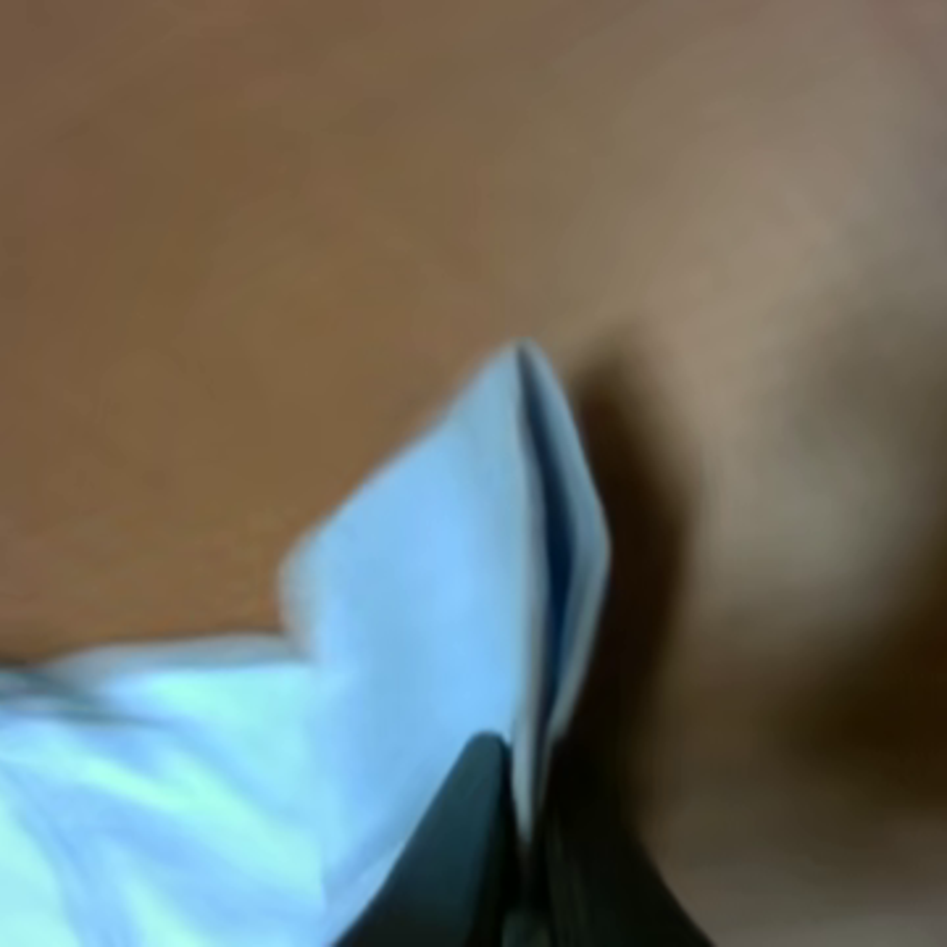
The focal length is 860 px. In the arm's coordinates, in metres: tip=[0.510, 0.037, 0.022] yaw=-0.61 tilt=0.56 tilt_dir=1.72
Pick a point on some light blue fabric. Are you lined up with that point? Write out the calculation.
Light blue fabric: pixel (159, 793)
Going straight down, the gripper lands at: (596, 717)
Error right in the image ≈ -0.082 m
Error up in the image ≈ -0.024 m
Image right, in the arm's axes = (cos(yaw), sin(yaw)) = (cos(-0.61), sin(-0.61)) = (0.820, -0.573)
Image up, in the arm's axes = (-sin(yaw), cos(yaw)) = (0.573, 0.820)
Move = error right * image right + error up * image up = -0.082 * (0.820, -0.573) + (-0.024) * (0.573, 0.820) = (-0.081, 0.027) m
New position = tip + move = (0.510, 0.037) + (-0.081, 0.027) = (0.429, 0.064) m
Distance to move = sqrt((-0.081)^2 + 0.027^2) = 0.085 m
Lined up (within 0.02 m)? 0.085 >= 0.02, so no
